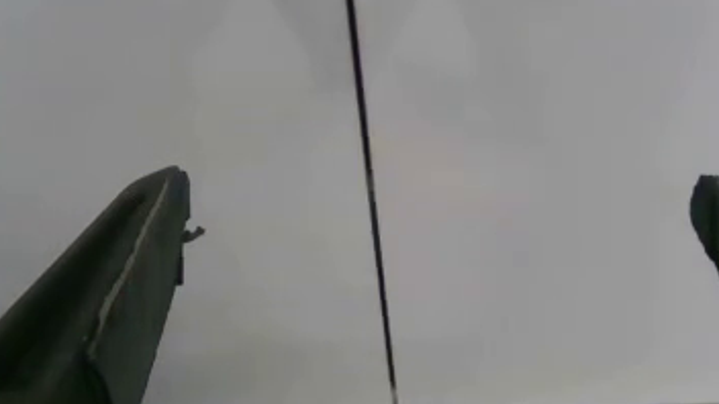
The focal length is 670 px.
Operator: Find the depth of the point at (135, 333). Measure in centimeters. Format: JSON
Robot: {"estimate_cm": 10.0}
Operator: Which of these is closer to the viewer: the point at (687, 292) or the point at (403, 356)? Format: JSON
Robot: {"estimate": "point at (687, 292)"}
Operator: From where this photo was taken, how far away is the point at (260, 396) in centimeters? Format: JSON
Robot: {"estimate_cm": 57.4}
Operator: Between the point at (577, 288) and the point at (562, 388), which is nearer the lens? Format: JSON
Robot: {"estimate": "point at (577, 288)"}
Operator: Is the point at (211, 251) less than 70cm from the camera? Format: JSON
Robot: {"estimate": true}
